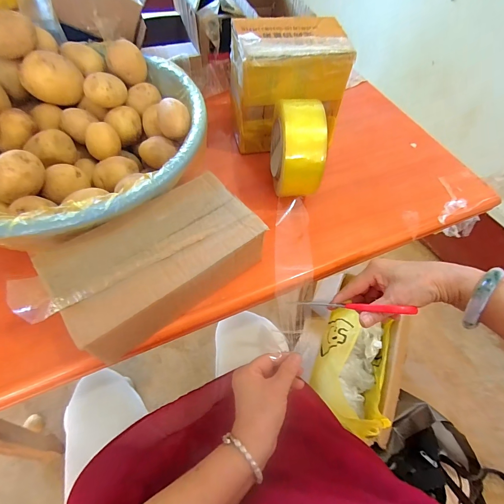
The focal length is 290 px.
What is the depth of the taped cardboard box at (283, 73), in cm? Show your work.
Edge pixels: (267, 17), (267, 152)
Real size ≈ 21.0 cm
Size in the image = 152 − 17 = 135 px
Depth = focal length × real size ÷ size in the image = 290 × 21.0 ÷ 135 = 45.1 cm
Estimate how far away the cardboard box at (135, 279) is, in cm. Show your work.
Edge pixels: (62, 321), (260, 218)
Real size ≈ 24.7 cm
Size in the image = √((260 − 62)² + (321 − 218)²) = 223 px
Depth = focal length × real size ÷ size in the image = 290 × 24.7 ÷ 223 = 32.1 cm
